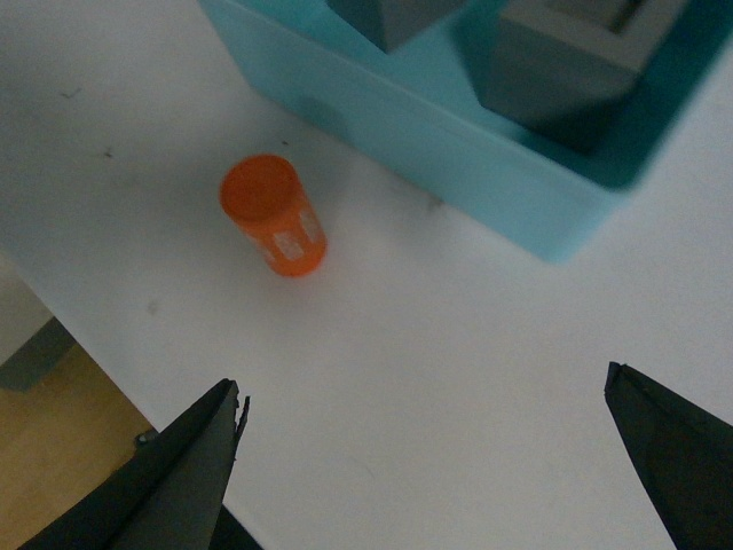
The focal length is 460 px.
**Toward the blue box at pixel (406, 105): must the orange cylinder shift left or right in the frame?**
right

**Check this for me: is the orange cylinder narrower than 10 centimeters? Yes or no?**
yes

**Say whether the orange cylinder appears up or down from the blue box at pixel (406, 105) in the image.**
down

